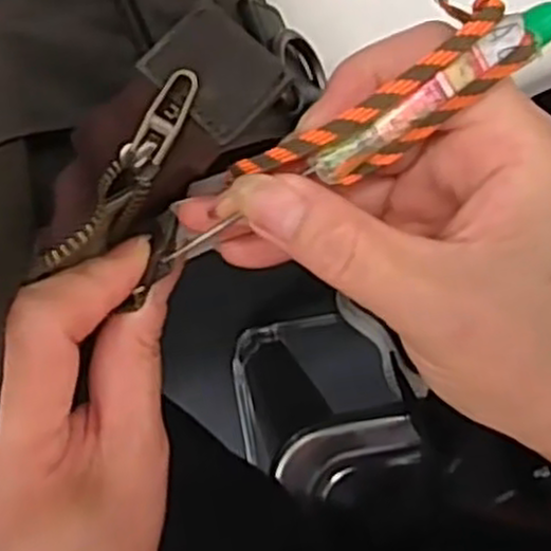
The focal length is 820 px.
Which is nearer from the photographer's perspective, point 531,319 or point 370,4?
point 531,319

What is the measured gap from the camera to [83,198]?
19.6 cm

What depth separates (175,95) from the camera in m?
0.209

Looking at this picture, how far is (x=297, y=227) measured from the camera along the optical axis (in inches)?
8.21

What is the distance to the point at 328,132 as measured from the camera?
0.649 ft

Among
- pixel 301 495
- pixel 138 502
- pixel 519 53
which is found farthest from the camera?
pixel 301 495

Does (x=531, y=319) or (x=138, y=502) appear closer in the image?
(x=531, y=319)

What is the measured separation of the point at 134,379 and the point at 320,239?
0.227ft

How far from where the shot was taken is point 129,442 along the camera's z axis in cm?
22.9

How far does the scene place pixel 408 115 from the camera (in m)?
0.198

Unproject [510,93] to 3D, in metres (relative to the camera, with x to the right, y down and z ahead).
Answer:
(0.059, -0.046, 0.202)

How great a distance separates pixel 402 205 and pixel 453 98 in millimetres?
45

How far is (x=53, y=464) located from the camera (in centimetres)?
20.5

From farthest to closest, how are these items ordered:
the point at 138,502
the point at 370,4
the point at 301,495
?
the point at 301,495, the point at 370,4, the point at 138,502

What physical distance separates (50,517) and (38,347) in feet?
0.147

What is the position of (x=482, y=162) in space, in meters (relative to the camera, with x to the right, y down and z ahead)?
(0.052, -0.029, 0.205)

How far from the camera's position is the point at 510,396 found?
8.36 inches

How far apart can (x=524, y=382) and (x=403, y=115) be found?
7.4 cm

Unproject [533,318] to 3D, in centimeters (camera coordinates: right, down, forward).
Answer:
(6.4, 1.1, 20.4)

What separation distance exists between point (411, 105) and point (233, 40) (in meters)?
0.051

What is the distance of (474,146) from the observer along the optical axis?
0.672 ft

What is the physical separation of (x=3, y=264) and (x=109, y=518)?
0.075 meters

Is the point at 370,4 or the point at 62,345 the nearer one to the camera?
the point at 62,345
